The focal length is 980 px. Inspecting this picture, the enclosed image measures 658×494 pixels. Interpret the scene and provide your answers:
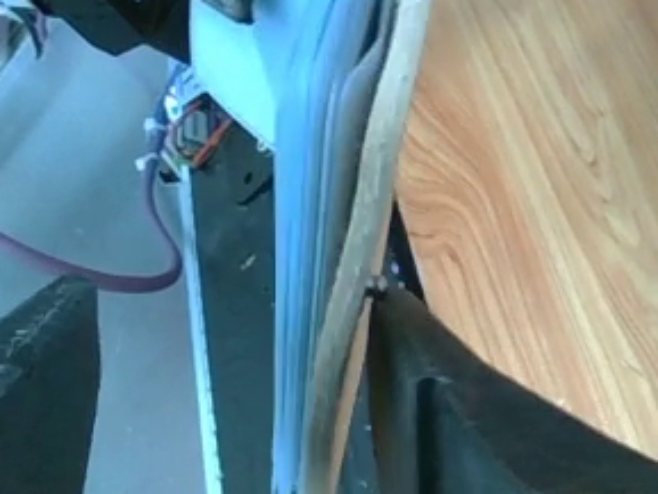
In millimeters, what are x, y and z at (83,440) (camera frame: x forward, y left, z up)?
(137, 35, -27)

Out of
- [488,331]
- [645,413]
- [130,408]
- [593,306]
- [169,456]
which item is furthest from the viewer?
[130,408]

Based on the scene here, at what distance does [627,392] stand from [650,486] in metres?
0.23

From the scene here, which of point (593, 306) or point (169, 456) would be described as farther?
point (169, 456)

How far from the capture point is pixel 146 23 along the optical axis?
0.45 meters

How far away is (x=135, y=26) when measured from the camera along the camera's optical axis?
446mm

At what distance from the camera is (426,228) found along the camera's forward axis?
379 mm

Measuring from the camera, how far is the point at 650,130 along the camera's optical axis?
314 mm

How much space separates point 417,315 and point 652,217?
200 millimetres

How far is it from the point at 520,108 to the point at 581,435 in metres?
0.28

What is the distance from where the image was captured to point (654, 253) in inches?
11.80

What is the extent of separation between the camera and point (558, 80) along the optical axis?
35.0 centimetres

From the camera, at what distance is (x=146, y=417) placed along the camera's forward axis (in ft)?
1.60

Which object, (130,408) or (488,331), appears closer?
(488,331)

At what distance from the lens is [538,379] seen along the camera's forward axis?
318mm

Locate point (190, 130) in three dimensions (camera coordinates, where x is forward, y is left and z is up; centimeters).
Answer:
(53.7, 7.8, 6.5)

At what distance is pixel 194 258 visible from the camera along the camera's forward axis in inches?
19.62

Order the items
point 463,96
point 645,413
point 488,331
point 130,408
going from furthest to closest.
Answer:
point 130,408, point 463,96, point 488,331, point 645,413

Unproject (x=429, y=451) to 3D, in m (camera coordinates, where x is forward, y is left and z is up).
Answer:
(0.092, -0.009, -0.019)

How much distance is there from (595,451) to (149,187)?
1.588 ft

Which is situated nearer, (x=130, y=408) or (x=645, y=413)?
(x=645, y=413)

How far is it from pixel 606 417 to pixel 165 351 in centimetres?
25.5

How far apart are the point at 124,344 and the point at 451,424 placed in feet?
1.49
